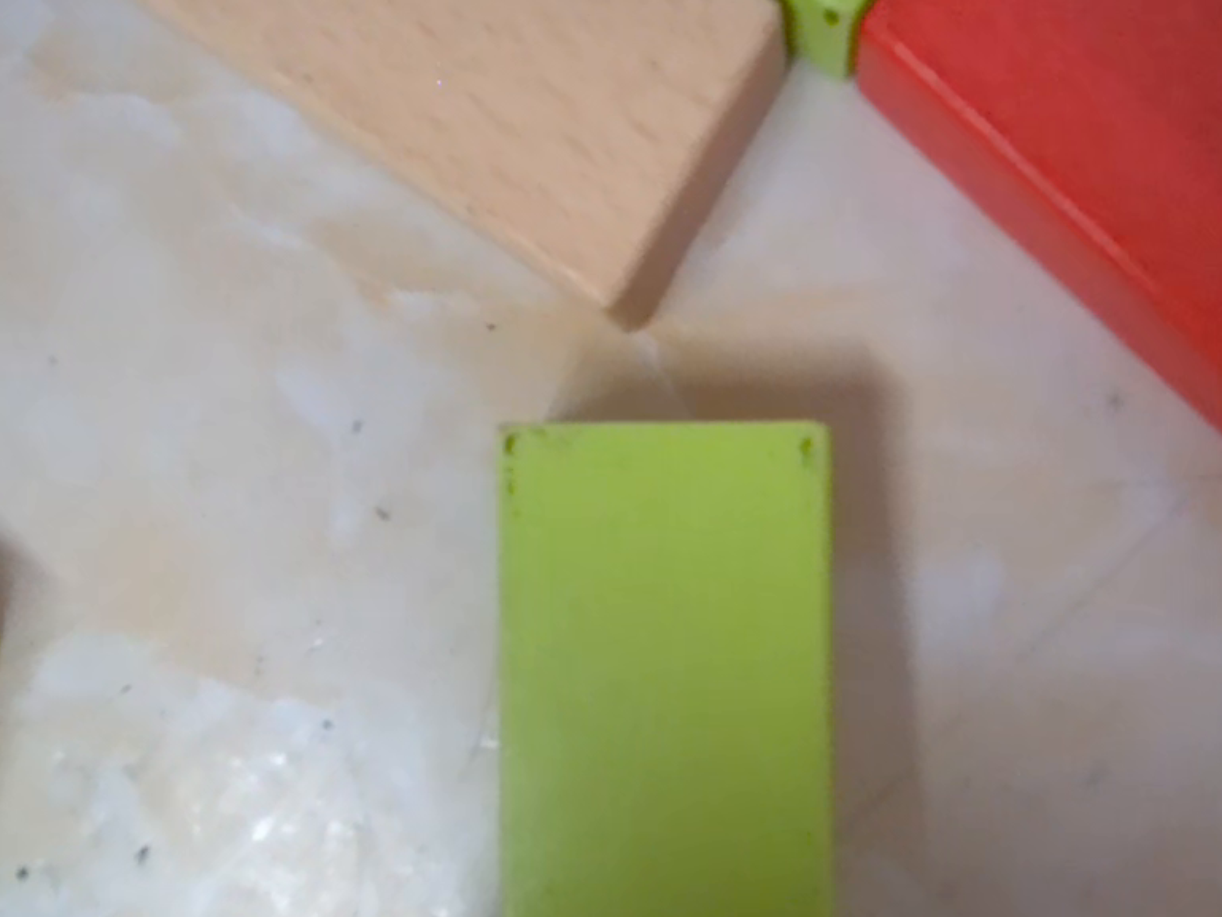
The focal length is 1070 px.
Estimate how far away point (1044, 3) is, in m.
0.09
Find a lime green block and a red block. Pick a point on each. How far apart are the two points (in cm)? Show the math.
Lime green block: at (661, 530), depth ≈ 9.6 cm
Red block: at (1138, 65), depth ≈ 9.2 cm
Difference in the image plane ≈ 5.5 cm
Depth difference = 9.6 - 9.2 = 0.4 cm
Straight-line distance = sqrt(difference in the image plane^2 + depth difference^2) = sqrt(5.5^2 + 0.4^2) = 5.5 cm
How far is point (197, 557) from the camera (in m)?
0.11
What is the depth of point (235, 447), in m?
0.11
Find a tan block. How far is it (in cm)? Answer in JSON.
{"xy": [544, 59], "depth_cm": 9.6}
